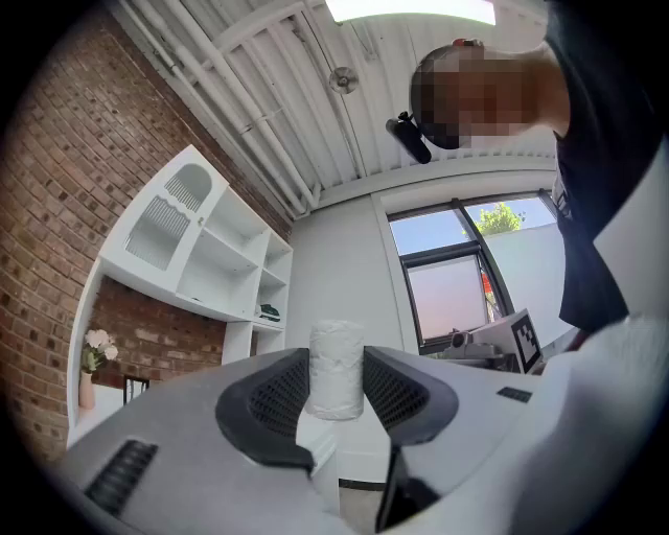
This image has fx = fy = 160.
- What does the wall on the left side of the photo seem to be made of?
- The wall on the left seems to be made of brick.
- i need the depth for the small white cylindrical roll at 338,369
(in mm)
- 99 mm
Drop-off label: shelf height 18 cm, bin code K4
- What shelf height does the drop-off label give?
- The label gives a shelf height of 18 cm.
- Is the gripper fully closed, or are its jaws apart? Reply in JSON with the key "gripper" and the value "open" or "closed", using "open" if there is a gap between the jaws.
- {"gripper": "open"}
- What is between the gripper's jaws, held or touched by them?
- a white cylindrical roll
